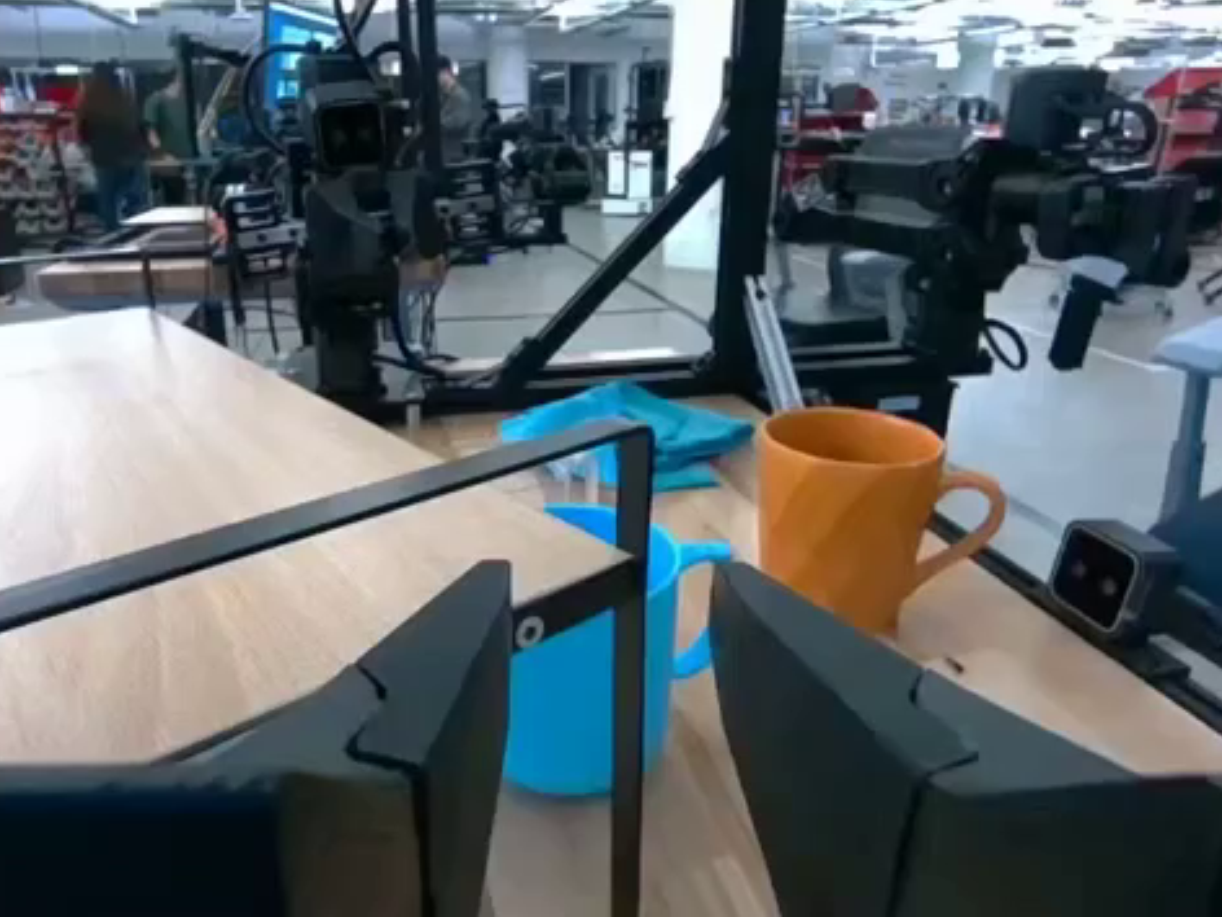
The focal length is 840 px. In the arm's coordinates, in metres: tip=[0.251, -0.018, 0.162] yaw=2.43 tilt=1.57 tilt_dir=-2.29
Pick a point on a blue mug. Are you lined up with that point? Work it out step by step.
Blue mug: at (557, 752)
Going straight down, the gripper lands at: (621, 811)
Error right in the image ≈ -0.008 m
Error up in the image ≈ 0.155 m
Image right, in the arm's axes = (cos(yaw), sin(yaw)) = (cos(2.43), sin(2.43)) = (-0.757, 0.653)
Image up, in the arm's axes = (-sin(yaw), cos(yaw)) = (-0.653, -0.757)
Move = error right × image right + error up × image up = -0.008 × (-0.757, 0.653) + 0.155 × (-0.653, -0.757) = (-0.095, -0.123) m
Goal = tip + move = (0.251, -0.018) + (-0.095, -0.123) = (0.156, -0.141) m
Distance to move = √((-0.095)² + (-0.123)²) = 0.155 m
Lined up (within 0.02 m)? 0.155 ≥ 0.02, so no
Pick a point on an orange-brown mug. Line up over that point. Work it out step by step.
Orange-brown mug: at (858, 480)
Going straight down, the gripper lands at: (621, 811)
Error right in the image ≈ 0.135 m
Error up in the image ≈ 0.272 m
Image right, in the arm's axes = (cos(yaw), sin(yaw)) = (cos(2.43), sin(2.43)) = (-0.757, 0.653)
Image up, in the arm's axes = (-sin(yaw), cos(yaw)) = (-0.653, -0.757)
Move = error right × image right + error up × image up = 0.135 × (-0.757, 0.653) + 0.272 × (-0.653, -0.757) = (-0.280, -0.118) m
Goal = tip + move = (0.251, -0.018) + (-0.280, -0.118) = (-0.029, -0.136) m
Distance to move = √((-0.280)² + (-0.118)²) = 0.304 m
Lined up before the move (within 0.02 m)? 0.304 ≥ 0.02, so no
